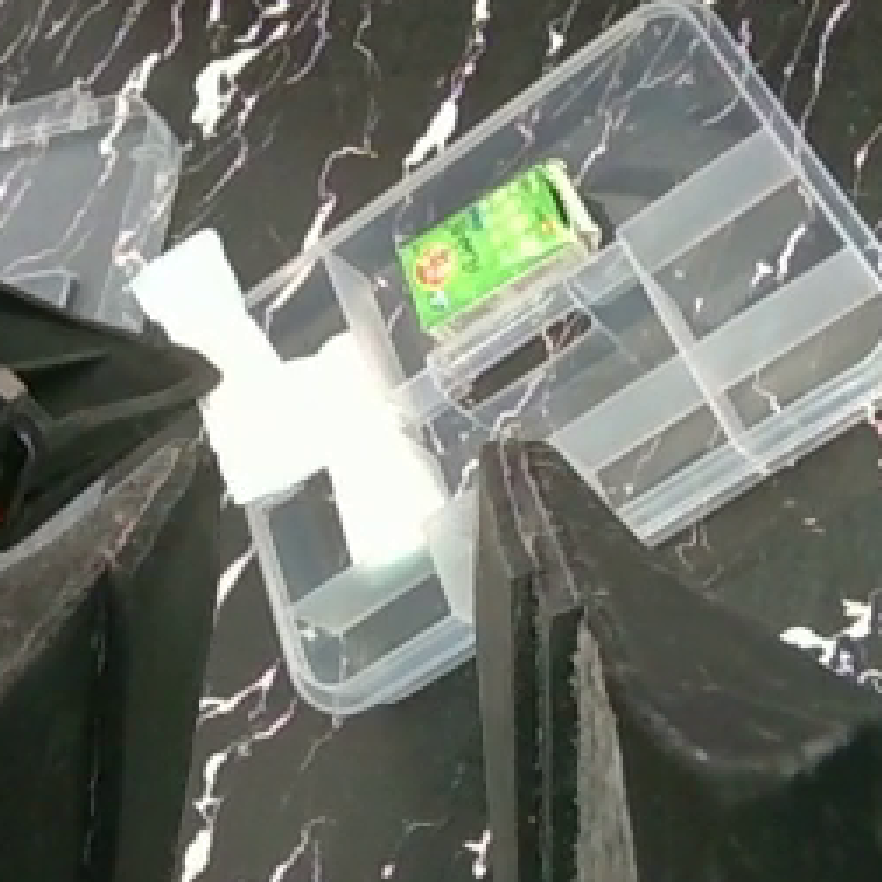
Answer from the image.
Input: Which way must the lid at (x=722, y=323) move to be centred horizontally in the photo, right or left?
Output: left
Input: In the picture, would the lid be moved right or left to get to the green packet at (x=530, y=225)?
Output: left
